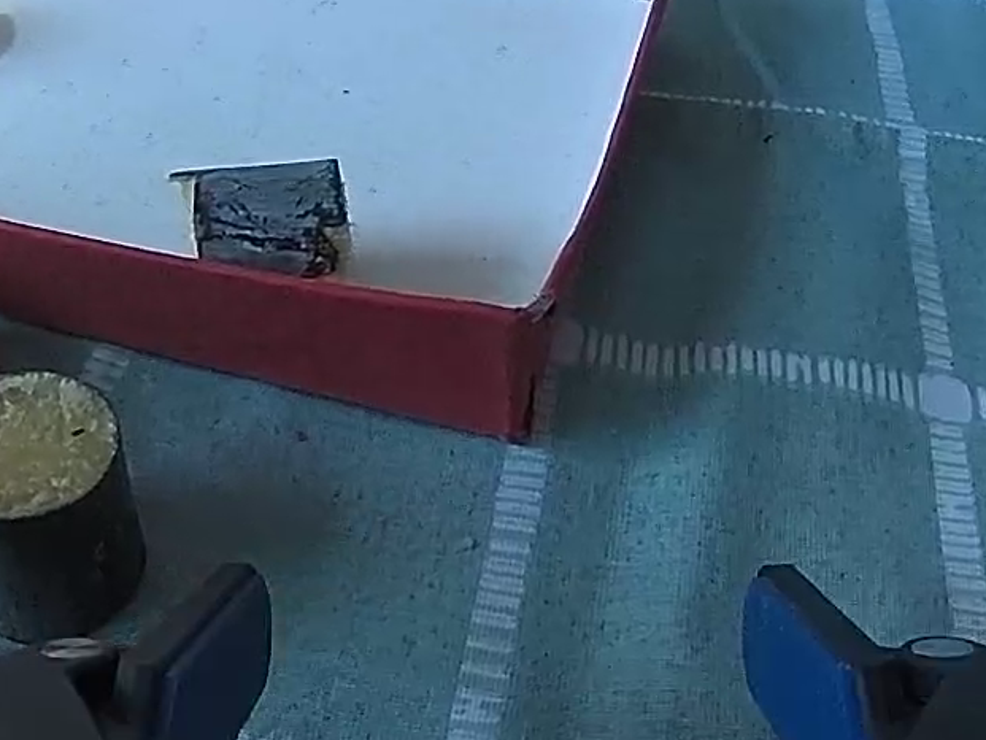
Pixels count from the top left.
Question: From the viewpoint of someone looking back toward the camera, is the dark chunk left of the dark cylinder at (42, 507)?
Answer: yes

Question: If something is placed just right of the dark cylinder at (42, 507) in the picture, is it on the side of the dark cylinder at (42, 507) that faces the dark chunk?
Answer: yes

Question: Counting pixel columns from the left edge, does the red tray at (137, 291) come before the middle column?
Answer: yes

